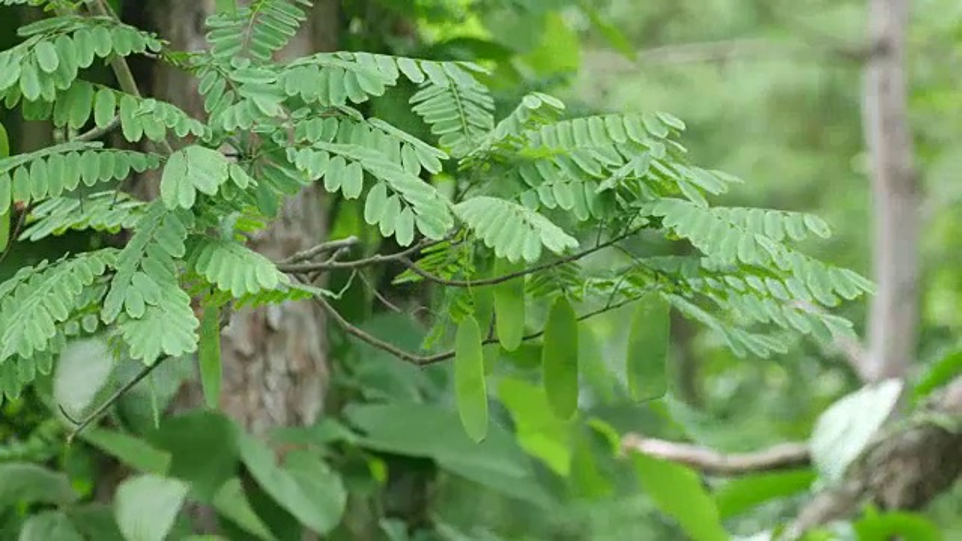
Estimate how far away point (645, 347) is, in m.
1.756
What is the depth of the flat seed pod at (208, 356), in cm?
172.8
